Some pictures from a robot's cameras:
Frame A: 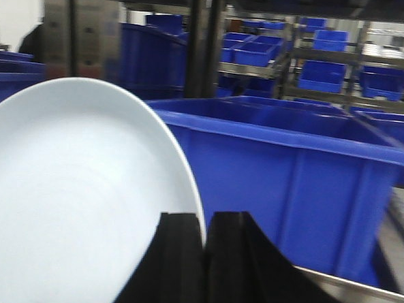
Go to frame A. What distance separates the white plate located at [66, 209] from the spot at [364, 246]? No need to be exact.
34 centimetres

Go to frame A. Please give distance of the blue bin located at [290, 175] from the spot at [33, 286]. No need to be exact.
28 centimetres

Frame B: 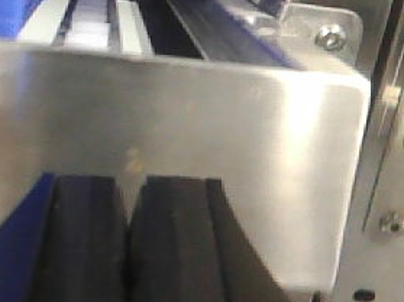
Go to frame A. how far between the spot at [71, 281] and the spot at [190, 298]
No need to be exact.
10 centimetres

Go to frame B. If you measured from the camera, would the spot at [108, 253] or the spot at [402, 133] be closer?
The spot at [108, 253]

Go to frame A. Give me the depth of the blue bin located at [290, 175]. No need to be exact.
37 centimetres

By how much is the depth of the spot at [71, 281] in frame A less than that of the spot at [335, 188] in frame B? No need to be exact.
5 centimetres

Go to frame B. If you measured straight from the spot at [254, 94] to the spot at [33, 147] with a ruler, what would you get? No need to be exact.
6 centimetres

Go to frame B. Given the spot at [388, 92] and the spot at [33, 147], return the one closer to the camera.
The spot at [33, 147]

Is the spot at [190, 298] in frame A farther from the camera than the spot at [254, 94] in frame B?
Nope

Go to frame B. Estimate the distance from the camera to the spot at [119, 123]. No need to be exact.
17 centimetres

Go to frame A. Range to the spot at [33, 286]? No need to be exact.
16 centimetres

